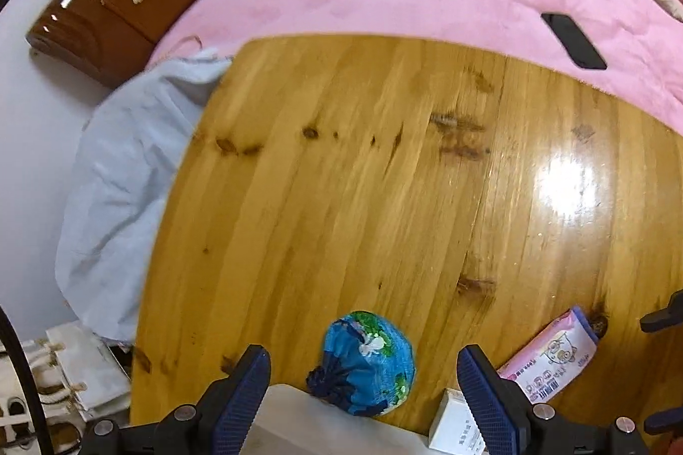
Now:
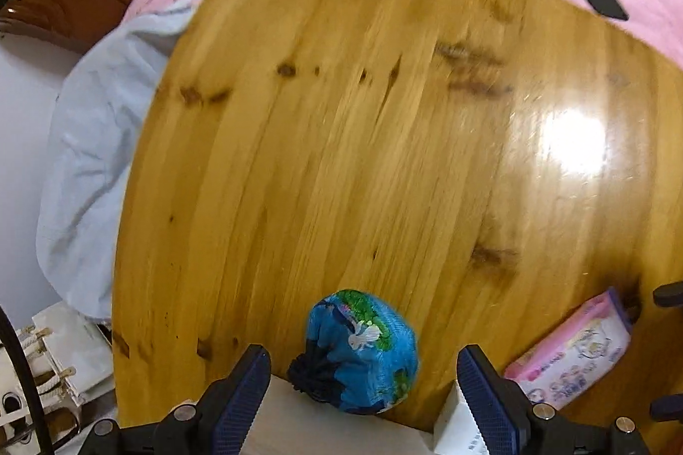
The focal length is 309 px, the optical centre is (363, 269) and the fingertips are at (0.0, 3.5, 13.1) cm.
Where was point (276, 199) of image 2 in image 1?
[301, 239]
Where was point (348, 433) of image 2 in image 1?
[355, 433]
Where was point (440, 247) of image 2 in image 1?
[433, 278]
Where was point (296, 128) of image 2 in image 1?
[318, 182]
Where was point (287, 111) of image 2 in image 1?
[311, 168]
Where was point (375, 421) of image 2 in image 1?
[378, 424]
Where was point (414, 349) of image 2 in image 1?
[411, 359]
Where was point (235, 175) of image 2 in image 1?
[266, 218]
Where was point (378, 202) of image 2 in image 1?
[384, 244]
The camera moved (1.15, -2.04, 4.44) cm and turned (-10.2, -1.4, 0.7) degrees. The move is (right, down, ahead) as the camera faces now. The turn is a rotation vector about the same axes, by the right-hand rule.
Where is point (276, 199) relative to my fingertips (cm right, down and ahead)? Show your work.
Same point in image 1: (301, 239)
Lens distortion: too large to triangulate
Depth ≈ 18.6 cm
Right of the camera ≈ -5.5 cm
Down from the camera ≈ -4.4 cm
From the fingertips = (right, down, depth) - fingertips = (-5.5, -4.4, 18.6) - (0.0, 3.5, 13.1) = (-5.5, -7.9, 5.5) cm
If I closed now, would that point be between the fingertips? no
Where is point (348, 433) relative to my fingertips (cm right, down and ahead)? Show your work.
Same point in image 1: (355, 433)
Lens distortion: large, but it mostly cancels out here
With the camera's turn undone = (355, 433) rotated by (10.2, 1.4, -0.7) degrees = (364, 368)
Shift in y = 368 - 433 = -65 px
Pixels from centre = 368 - 269 = 99 px
Depth = (focal length × move down - pixels from centre × move ahead) / shift = (309 × (-2.04) - 99 × 4.44) / (-65) = (-630.36 - 439.56) / (-65) = -1069.92 / (-65) = 16.5 cm
Right of the camera ≈ -0.9 cm
Down from the camera ≈ 9.8 cm
From the fingertips = (right, down, depth) - fingertips = (-0.9, 9.8, 16.5) - (0.0, 3.5, 13.1) = (-0.9, 6.3, 3.4) cm
If I closed now, would that point be between the fingertips? no
